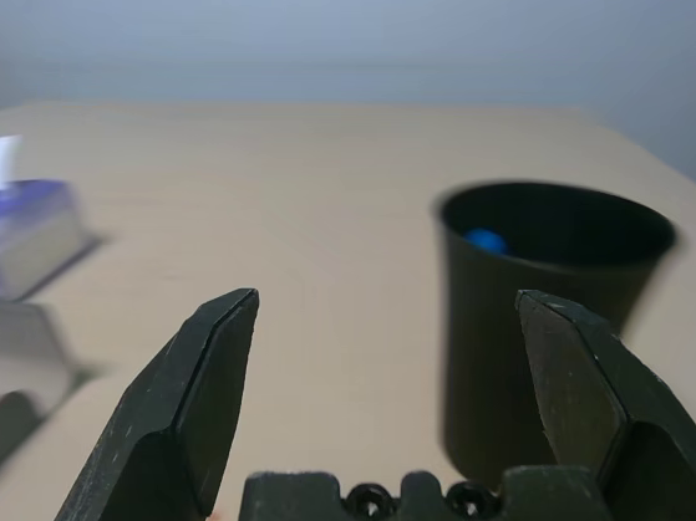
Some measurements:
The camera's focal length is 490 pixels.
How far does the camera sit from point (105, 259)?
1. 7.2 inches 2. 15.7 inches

2.

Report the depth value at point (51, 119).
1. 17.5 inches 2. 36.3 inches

2.

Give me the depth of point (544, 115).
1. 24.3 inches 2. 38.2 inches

2.

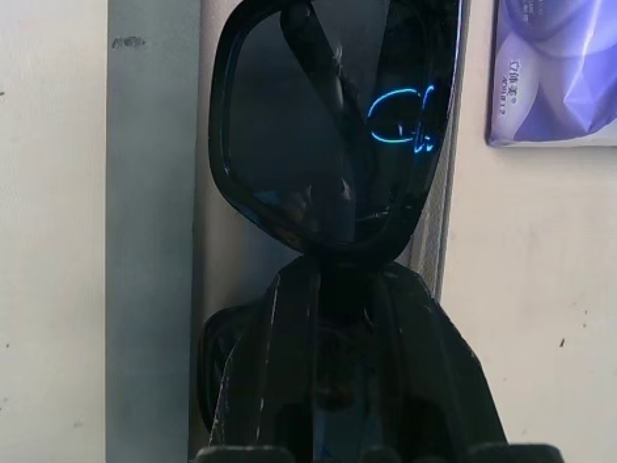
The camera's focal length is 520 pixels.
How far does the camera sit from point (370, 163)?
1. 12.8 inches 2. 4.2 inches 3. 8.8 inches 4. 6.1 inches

2.

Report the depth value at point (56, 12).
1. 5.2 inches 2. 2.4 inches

1.

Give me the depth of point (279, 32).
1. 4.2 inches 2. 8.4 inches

1.

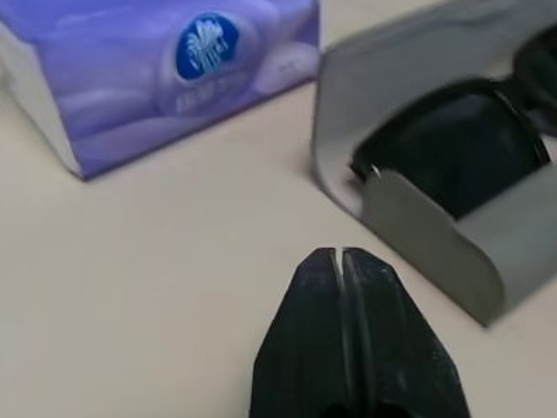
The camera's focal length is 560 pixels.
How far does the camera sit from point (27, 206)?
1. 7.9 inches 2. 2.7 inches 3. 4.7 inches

1.

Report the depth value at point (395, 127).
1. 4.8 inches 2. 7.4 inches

2.

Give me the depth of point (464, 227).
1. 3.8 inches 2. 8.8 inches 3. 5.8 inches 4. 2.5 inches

3.

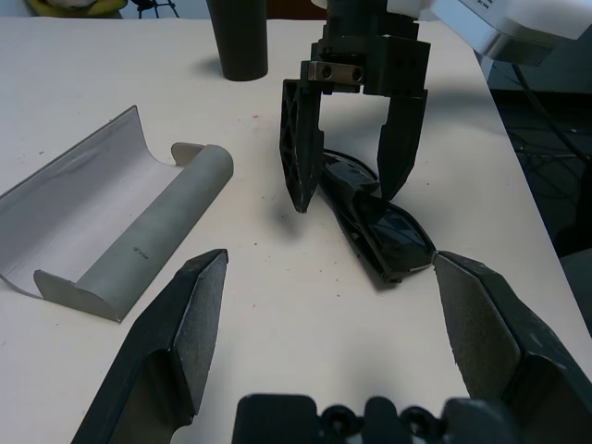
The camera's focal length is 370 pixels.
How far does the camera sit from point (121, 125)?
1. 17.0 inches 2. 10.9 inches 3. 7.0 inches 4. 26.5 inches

2.

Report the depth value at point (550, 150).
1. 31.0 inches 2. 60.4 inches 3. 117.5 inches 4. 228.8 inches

2.

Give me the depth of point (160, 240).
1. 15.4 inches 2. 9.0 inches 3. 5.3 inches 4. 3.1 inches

2.

